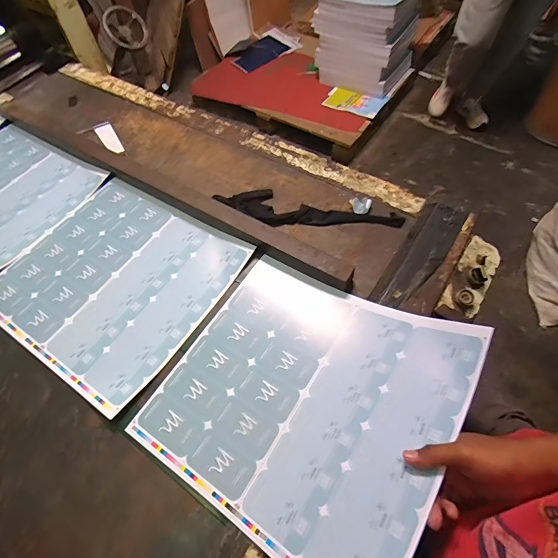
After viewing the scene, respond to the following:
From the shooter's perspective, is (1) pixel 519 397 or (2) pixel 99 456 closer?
(2) pixel 99 456

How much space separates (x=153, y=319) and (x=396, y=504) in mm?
445

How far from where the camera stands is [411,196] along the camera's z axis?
0.72 metres

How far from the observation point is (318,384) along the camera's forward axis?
1.731ft

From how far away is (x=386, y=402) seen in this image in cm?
47.7

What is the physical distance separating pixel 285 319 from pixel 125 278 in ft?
1.00

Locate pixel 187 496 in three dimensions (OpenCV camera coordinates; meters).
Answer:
(-0.121, 0.286, 0.477)

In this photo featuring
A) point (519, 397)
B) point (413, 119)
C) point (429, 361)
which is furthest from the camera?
point (413, 119)

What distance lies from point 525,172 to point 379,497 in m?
1.92

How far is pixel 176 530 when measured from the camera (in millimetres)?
458

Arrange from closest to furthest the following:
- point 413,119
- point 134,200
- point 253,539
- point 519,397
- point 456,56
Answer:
1. point 253,539
2. point 134,200
3. point 519,397
4. point 456,56
5. point 413,119

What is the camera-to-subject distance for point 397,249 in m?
0.66

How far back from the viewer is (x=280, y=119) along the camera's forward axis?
6.441 ft

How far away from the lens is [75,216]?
747 millimetres

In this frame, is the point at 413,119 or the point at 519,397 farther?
the point at 413,119

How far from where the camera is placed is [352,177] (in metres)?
0.77

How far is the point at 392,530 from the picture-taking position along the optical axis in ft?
1.26

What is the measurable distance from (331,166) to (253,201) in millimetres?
192

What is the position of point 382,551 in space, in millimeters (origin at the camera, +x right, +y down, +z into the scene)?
(107, 282, 374)

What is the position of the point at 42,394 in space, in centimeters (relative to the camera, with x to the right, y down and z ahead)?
(-36.9, 18.0, 56.5)

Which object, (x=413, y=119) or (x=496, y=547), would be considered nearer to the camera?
(x=496, y=547)

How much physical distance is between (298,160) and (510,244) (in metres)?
1.24

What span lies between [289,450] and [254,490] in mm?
64
